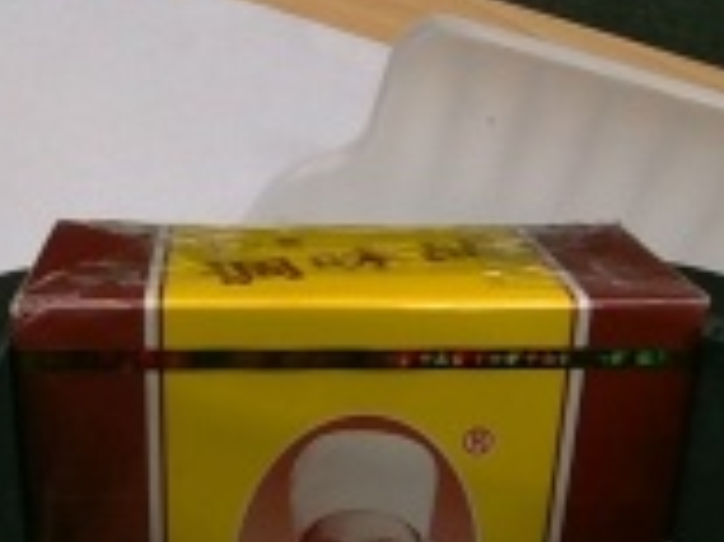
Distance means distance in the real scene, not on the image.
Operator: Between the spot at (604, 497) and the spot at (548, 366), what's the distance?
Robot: 1.4 cm.
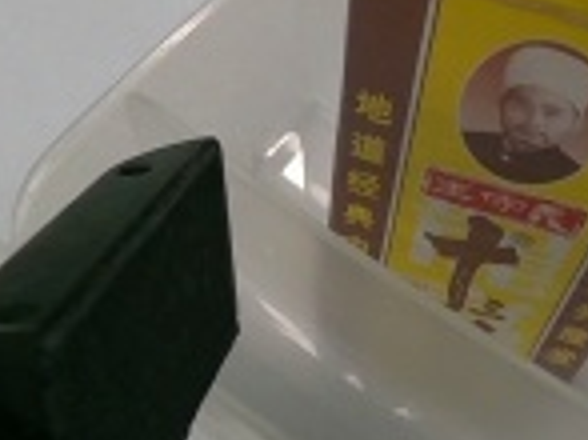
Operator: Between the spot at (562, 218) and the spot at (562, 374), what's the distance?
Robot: 6.4 cm.
